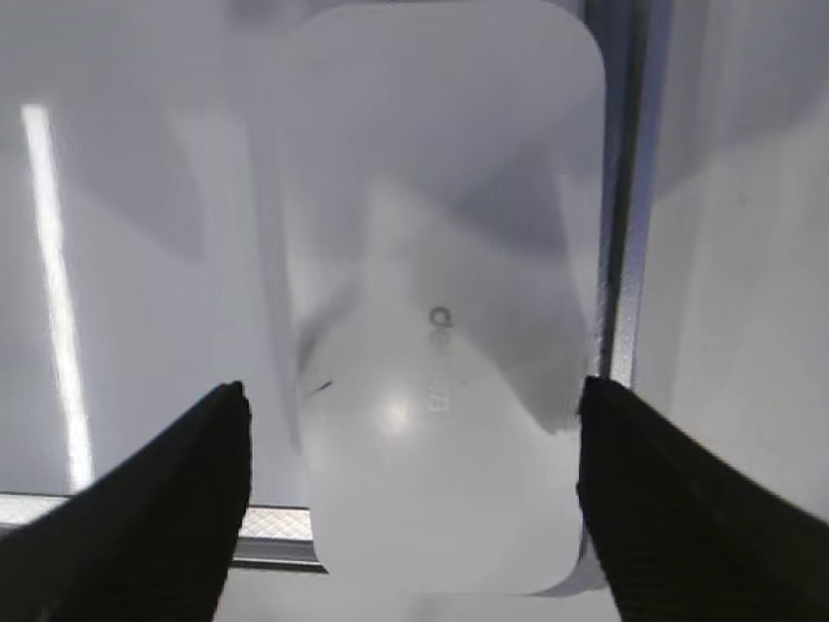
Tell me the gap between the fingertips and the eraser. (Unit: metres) 0.029 m
